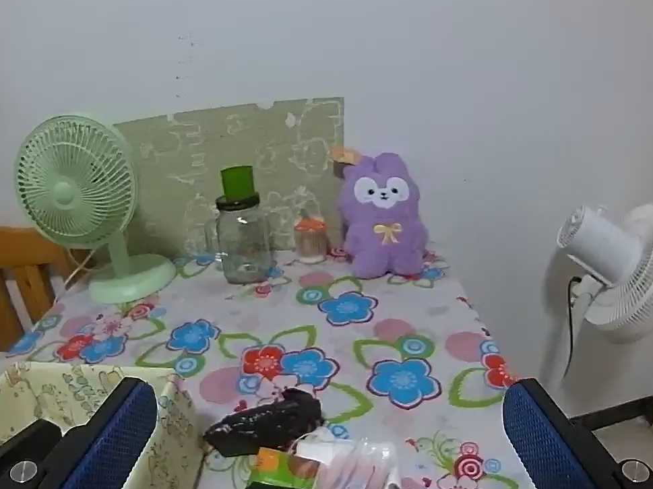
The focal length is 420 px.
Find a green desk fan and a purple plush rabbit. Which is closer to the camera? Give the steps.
Green desk fan: pixel (77, 186), depth ≈ 51.7 cm
Purple plush rabbit: pixel (380, 194), depth ≈ 68.0 cm
Depths: 51.7 < 68.0
Answer: green desk fan
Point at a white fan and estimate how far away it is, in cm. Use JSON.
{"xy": [638, 261], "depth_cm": 61.2}
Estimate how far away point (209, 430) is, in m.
0.34
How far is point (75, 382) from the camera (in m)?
0.33
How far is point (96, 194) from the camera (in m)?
0.54
